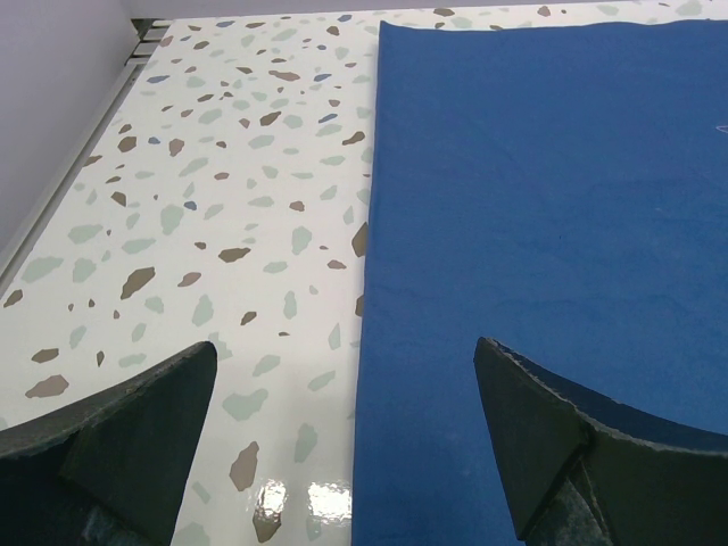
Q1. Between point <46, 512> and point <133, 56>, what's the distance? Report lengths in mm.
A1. Roughly 508mm in a straight line.

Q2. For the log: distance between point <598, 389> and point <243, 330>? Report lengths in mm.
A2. About 179mm apart.

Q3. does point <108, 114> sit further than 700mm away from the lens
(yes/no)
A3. no

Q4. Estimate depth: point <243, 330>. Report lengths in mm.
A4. Approximately 239mm.

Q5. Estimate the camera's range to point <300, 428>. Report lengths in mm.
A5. That's 207mm.

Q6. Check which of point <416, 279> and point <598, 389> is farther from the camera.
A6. That's point <416, 279>.

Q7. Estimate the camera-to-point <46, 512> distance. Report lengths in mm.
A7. It's about 69mm away.

